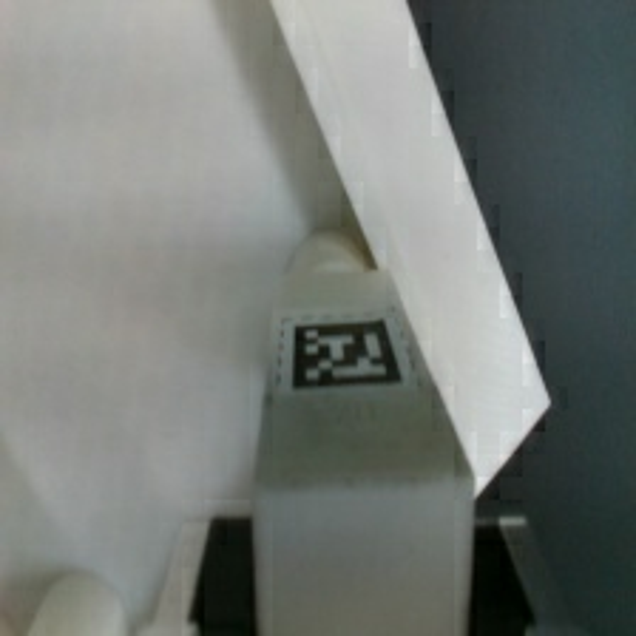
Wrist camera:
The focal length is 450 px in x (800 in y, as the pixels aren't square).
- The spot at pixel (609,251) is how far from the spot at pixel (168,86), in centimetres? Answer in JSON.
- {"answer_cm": 14.6}
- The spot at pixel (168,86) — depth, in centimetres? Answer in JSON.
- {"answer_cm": 13.7}
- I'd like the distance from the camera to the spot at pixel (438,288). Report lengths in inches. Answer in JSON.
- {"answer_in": 4.8}
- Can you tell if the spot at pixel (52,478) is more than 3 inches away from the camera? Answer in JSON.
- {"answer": true}
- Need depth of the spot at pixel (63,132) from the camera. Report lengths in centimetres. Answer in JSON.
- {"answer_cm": 13.9}
